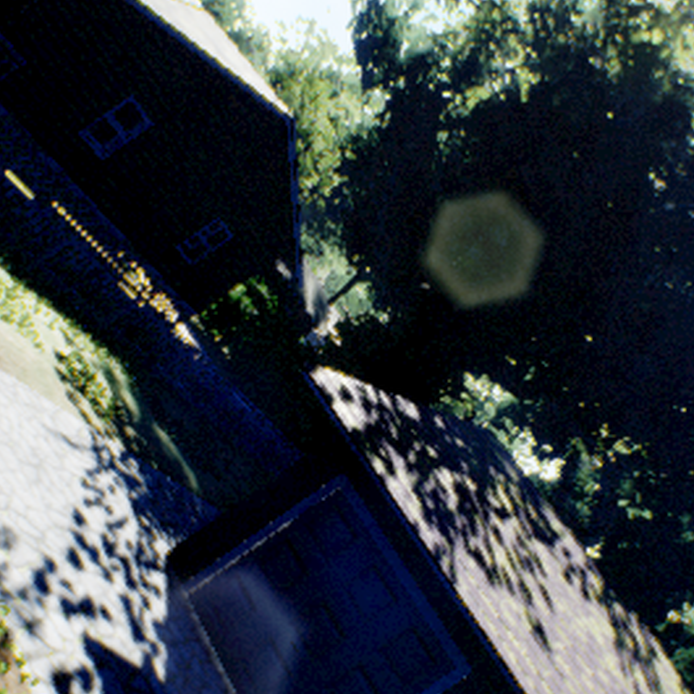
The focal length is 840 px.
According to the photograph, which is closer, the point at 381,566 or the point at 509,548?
the point at 381,566

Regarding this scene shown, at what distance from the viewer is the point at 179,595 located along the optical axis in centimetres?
1218

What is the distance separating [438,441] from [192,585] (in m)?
4.71

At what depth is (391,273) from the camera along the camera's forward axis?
36.5 meters

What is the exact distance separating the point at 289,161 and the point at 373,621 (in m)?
15.9

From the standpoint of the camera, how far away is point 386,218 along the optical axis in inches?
1368

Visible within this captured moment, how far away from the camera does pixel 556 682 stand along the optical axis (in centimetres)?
1013

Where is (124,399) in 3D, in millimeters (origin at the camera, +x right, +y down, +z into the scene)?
(-4418, 1113, 16882)

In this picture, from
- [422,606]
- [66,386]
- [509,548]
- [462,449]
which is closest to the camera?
[422,606]

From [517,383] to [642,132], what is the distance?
14.6 metres

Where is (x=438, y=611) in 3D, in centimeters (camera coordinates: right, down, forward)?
(129, 369, 1129)

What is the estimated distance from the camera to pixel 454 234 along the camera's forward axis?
35359 mm

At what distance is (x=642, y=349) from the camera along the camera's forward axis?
41.7 meters

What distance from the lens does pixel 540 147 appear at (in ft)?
113

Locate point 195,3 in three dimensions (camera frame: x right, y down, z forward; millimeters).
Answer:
(-4320, -9771, 25327)

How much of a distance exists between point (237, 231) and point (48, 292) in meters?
9.97

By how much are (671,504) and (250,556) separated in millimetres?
34687

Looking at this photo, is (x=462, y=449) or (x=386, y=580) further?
(x=462, y=449)

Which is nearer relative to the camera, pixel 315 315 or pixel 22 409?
pixel 22 409

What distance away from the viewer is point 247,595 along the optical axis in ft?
40.2

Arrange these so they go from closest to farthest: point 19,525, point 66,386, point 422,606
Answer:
point 19,525, point 422,606, point 66,386

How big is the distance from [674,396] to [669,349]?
243 centimetres

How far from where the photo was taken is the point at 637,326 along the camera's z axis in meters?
39.3
